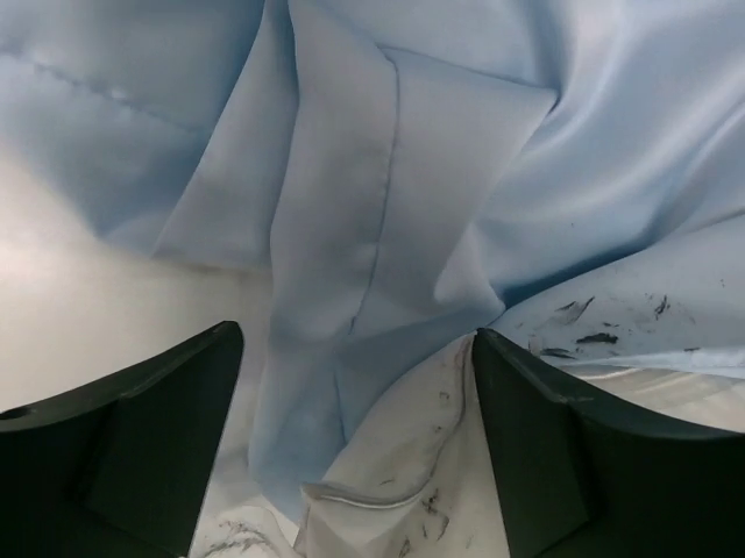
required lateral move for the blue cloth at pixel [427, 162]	right
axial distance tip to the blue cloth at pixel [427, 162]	2.8 cm
